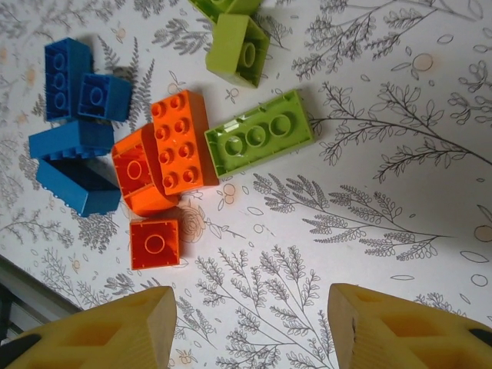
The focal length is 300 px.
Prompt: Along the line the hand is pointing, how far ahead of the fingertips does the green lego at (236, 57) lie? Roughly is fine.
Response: 11 cm

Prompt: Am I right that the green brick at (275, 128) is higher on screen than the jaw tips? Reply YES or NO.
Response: YES

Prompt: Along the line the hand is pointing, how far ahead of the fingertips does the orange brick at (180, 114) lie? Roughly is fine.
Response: 12 cm

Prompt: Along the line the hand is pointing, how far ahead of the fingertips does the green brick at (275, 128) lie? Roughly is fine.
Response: 10 cm

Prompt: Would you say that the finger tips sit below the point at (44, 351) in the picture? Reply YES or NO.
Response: NO

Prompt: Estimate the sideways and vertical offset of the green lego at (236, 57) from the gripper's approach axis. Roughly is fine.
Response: left by 1 cm, up by 7 cm

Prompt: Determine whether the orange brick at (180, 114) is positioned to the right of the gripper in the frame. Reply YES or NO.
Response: NO

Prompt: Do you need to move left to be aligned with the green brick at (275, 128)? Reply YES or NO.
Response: NO

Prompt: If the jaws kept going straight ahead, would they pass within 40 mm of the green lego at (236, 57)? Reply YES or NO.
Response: NO

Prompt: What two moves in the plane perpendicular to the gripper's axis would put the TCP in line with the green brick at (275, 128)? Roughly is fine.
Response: right by 2 cm, up by 3 cm

